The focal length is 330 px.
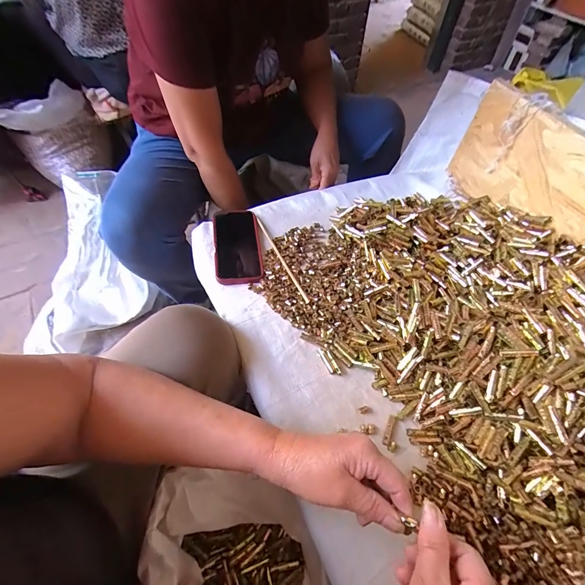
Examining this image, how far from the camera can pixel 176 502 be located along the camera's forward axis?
15.59 inches

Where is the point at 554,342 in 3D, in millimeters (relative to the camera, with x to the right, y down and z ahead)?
(321, 62, 398)

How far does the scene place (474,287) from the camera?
52.2cm

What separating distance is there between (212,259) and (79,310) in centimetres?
43.5

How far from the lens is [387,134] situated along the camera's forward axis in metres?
0.740

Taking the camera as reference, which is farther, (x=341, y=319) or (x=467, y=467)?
(x=341, y=319)

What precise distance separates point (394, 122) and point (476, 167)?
0.700ft

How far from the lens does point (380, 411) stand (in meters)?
0.444

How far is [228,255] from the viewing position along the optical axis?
3.465 ft

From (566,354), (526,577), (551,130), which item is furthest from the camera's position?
(551,130)

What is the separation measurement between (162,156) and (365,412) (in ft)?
1.912

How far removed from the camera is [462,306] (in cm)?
48.8

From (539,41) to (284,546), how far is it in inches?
101.71

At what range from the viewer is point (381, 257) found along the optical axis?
0.530 meters

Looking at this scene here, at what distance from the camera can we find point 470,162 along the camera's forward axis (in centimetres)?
62.9

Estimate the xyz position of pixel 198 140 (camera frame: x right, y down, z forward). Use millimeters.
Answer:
(-171, -277, 591)

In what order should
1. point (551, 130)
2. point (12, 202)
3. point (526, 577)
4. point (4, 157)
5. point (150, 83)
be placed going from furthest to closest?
point (12, 202) → point (4, 157) → point (150, 83) → point (551, 130) → point (526, 577)

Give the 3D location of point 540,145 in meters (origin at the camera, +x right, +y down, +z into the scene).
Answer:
(0.392, -0.233, 0.514)

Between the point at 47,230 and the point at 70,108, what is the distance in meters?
0.368

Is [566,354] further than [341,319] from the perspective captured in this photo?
No

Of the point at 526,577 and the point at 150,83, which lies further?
the point at 150,83

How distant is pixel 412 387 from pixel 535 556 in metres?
0.199

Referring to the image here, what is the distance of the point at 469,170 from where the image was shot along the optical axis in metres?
0.634
